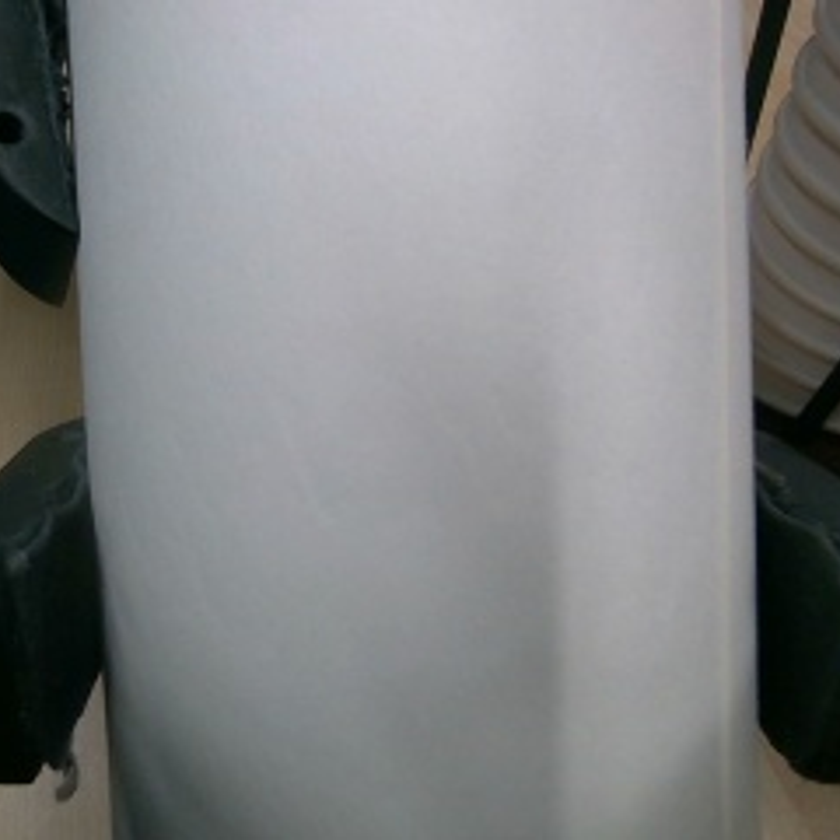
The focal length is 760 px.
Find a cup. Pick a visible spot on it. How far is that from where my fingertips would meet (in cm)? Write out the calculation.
Where the fingertips would meet: pixel (390, 463), depth ≈ 11.2 cm
Cup: pixel (414, 435), depth ≈ 6.0 cm
Ahead = object depth − fingertip depth = 6.0 − 11.2 = -5.2 cm
Right of the fingertips ≈ -0.2 cm
Down from the fingertips ≈ -0.5 cm
Straight-line distance = √(ahead² + right² + down²) = √((-5.2)² + (-0.2)² + (-0.5)²) = 5.2 cm
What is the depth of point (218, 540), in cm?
6.4
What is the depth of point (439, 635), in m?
0.061
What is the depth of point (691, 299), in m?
0.064
